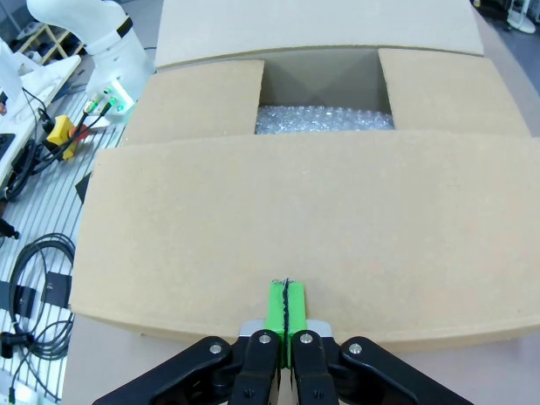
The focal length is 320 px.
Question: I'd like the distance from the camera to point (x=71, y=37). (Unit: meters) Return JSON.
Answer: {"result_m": 2.422}

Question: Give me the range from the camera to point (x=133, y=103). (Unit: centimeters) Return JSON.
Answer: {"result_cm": 65.1}

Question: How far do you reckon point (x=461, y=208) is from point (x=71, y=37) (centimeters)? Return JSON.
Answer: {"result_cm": 351.3}

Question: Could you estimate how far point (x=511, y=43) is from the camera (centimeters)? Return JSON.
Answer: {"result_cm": 168.8}

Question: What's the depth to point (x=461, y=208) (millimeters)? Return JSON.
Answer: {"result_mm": 150}

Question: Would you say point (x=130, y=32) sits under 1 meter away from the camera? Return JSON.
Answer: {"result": true}

